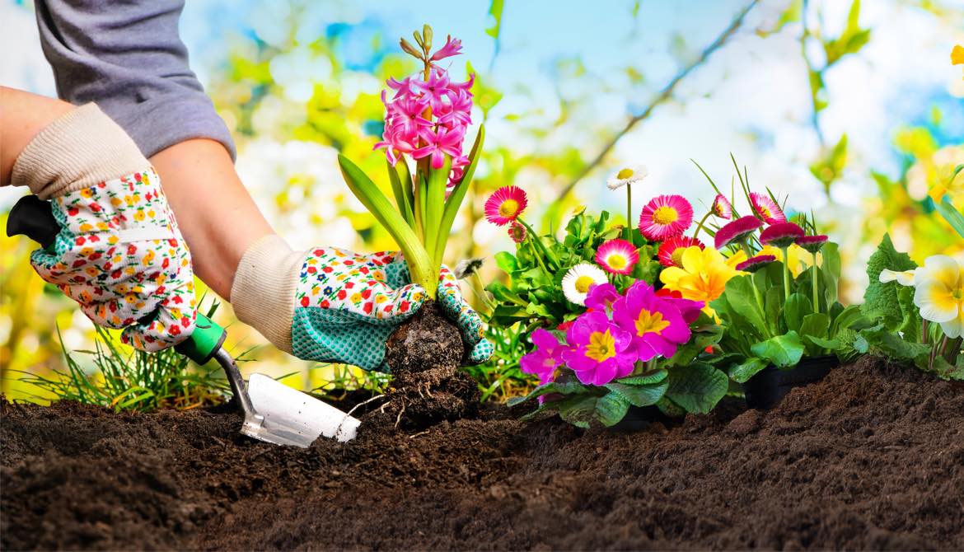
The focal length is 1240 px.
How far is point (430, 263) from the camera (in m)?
0.918
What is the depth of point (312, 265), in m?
0.949
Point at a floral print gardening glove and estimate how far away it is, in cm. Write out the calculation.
Location: (343, 303)
Edge pixels: (233, 288), (482, 325)
Apparent size = √((482 - 233)² + (325 - 288)²) = 252 px
Real size ≈ 19.1 cm
Distance from the camera = focal length × real size / apparent size = 1240 × 19.1 / 252 = 94.0 cm
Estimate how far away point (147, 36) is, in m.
1.022
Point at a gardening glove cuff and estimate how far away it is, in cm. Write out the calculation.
Location: (77, 154)
Edge pixels: (12, 172), (132, 140)
Apparent size = √((132 - 12)² + (172 - 140)²) = 124 px
Real size ≈ 8.4 cm
Distance from the camera = focal length × real size / apparent size = 1240 × 8.4 / 124 = 84.0 cm
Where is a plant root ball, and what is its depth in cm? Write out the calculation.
Location: (428, 371)
Edge pixels: (423, 306), (434, 424)
Apparent size = √((434 - 423)² + (424 - 306)²) = 119 px
Real size ≈ 8.6 cm
Distance from the camera = focal length × real size / apparent size = 1240 × 8.6 / 119 = 89.6 cm
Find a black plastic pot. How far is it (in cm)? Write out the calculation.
Location: (784, 381)
Edge pixels: (746, 397), (837, 358)
Apparent size = √((837 - 746)² + (397 - 358)²) = 99 px
Real size ≈ 6.6 cm
Distance from the camera = focal length × real size / apparent size = 1240 × 6.6 / 99 = 82.7 cm
